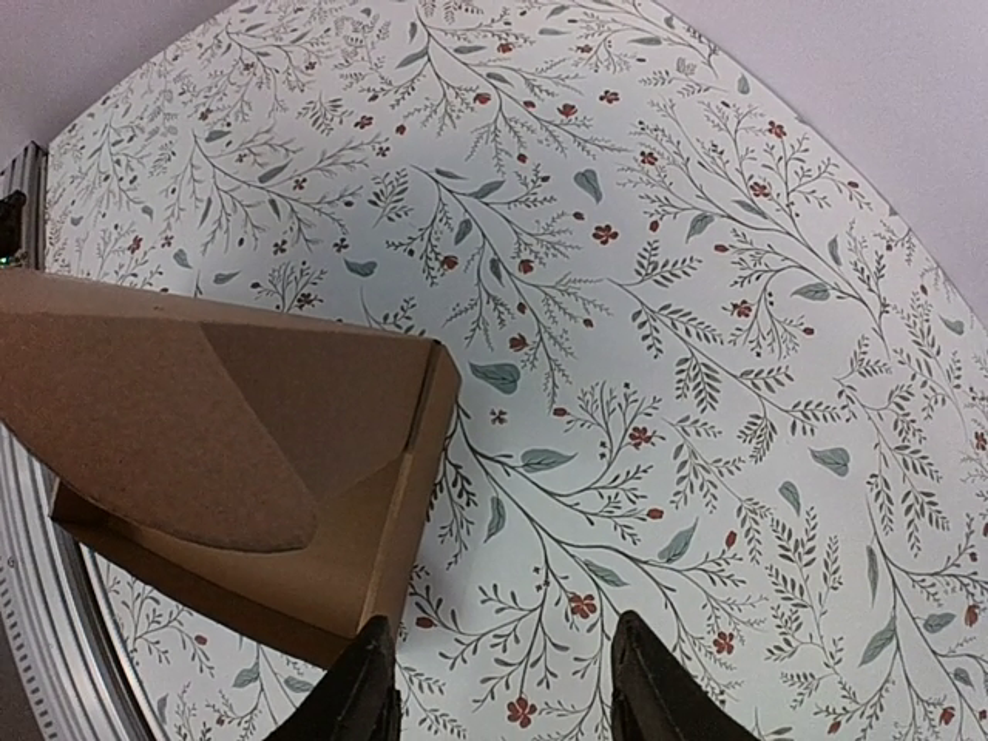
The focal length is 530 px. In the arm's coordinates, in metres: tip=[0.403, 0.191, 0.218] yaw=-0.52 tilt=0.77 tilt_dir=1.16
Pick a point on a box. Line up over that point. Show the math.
Box: pixel (241, 454)
Where the gripper would land: (539, 573)
Offset right in the picture: about -0.039 m
Offset up in the picture: about 0.033 m
Picture right, in the arm's axes = (cos(yaw), sin(yaw)) = (cos(-0.52), sin(-0.52)) = (0.868, -0.497)
Picture up, in the arm's axes = (-sin(yaw), cos(yaw)) = (0.497, 0.868)
Move = offset right * picture right + offset up * picture up = -0.039 * (0.868, -0.497) + 0.033 * (0.497, 0.868) = (-0.017, 0.048) m
Target = tip + move = (0.403, 0.191) + (-0.017, 0.048) = (0.386, 0.239) m
Length of the move = sqrt((-0.017)^2 + 0.048^2) = 0.051 m
Already lined up (within 0.02 m)? 0.051 >= 0.02, so no
